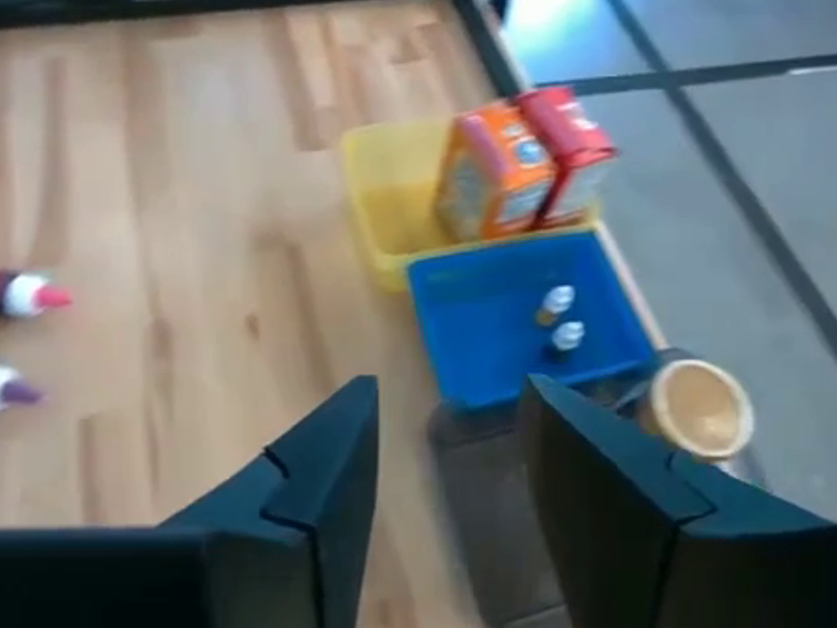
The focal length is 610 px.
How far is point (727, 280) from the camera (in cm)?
162.7
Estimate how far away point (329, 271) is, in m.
0.494
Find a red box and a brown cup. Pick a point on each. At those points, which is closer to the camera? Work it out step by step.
Red box: pixel (565, 129), depth: about 42.3 cm
Brown cup: pixel (694, 405), depth: about 34.8 cm
Depths: 34.8 < 42.3
Closer to the camera: brown cup
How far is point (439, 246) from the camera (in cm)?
51.7
